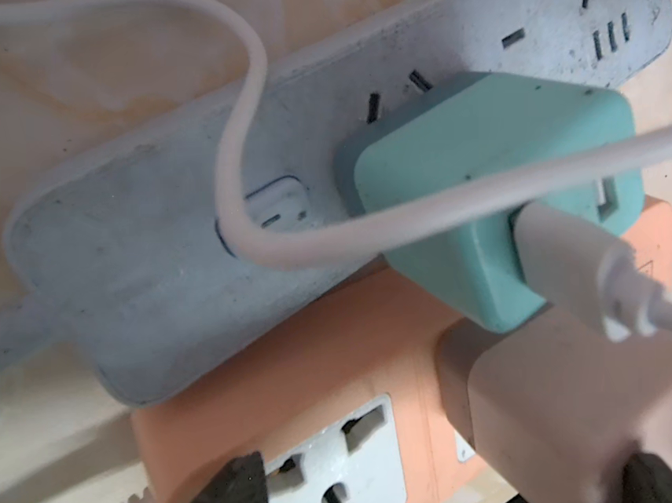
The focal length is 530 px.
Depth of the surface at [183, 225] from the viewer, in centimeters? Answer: about 10.2 cm
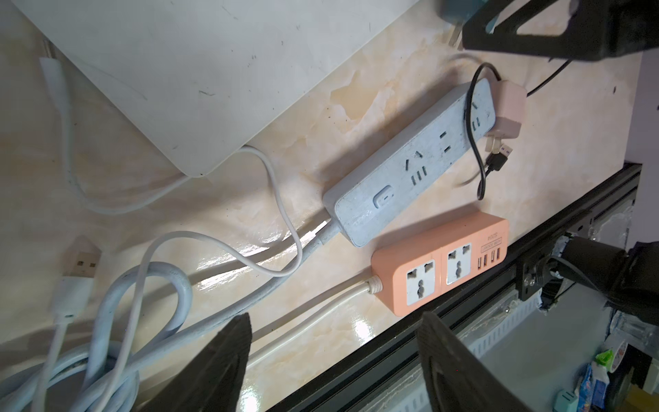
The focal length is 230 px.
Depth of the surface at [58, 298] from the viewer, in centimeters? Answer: about 12.3 cm
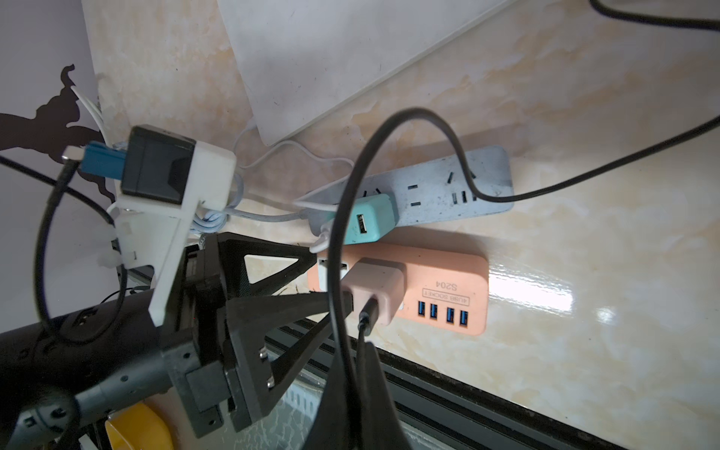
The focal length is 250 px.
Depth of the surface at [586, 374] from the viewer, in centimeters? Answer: about 19.3 cm
